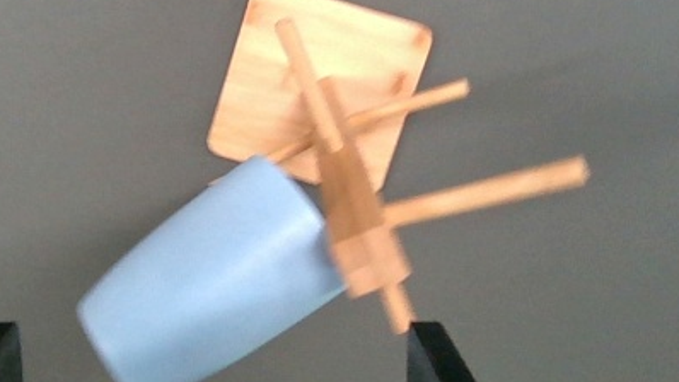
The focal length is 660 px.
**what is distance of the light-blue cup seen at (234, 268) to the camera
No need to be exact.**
~28 cm

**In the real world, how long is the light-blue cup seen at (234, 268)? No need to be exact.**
~11 cm

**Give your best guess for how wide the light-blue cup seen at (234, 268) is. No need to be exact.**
~7 cm

